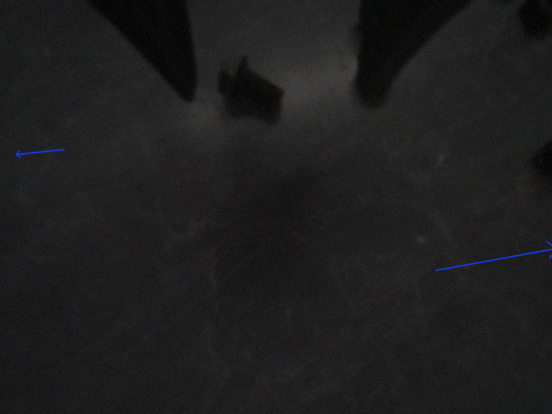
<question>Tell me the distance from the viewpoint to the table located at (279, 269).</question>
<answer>129 millimetres</answer>
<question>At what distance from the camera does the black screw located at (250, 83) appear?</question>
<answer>129 millimetres</answer>
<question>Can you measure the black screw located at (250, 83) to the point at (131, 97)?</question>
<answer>73 millimetres</answer>
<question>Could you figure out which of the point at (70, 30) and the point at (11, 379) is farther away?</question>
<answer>the point at (70, 30)</answer>
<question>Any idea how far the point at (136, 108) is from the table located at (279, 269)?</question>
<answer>122 millimetres</answer>
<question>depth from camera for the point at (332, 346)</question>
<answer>124 millimetres</answer>
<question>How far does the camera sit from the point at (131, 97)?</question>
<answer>141 millimetres</answer>
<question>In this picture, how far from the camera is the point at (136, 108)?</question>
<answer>140 millimetres</answer>
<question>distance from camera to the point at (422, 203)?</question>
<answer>136 millimetres</answer>
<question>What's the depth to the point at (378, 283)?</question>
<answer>129 millimetres</answer>
